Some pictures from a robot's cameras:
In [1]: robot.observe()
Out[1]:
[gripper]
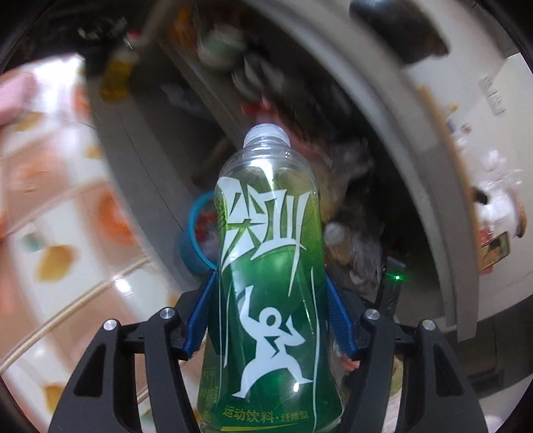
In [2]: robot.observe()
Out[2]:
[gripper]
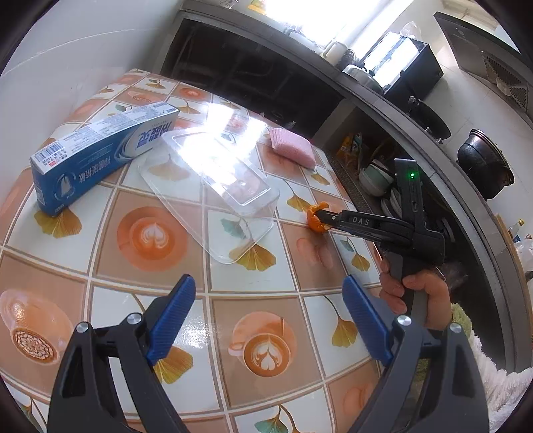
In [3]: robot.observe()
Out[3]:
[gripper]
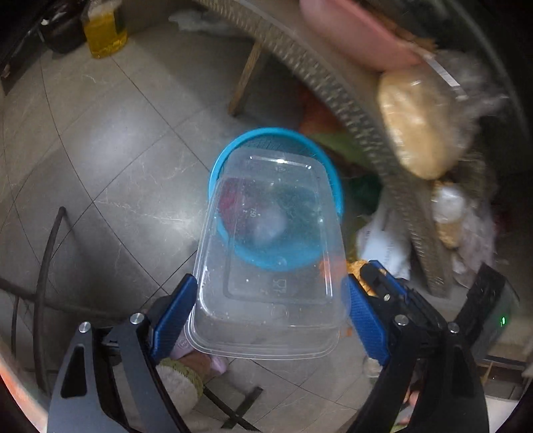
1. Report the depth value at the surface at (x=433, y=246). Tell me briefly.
Looks like 30.5 cm.
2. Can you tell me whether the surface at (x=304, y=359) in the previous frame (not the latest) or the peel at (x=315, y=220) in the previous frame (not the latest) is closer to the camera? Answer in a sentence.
The nearer one is the surface at (x=304, y=359) in the previous frame (not the latest).
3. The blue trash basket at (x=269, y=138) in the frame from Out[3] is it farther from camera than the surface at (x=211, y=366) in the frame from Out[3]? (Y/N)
N
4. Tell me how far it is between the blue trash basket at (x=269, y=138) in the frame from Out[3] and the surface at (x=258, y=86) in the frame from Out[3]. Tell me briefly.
About 35.5 cm.
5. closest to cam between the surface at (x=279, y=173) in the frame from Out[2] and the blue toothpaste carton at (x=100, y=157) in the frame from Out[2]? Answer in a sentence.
The blue toothpaste carton at (x=100, y=157) in the frame from Out[2] is the nearer one.
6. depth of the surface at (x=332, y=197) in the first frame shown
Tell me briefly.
Around 56.8 cm.
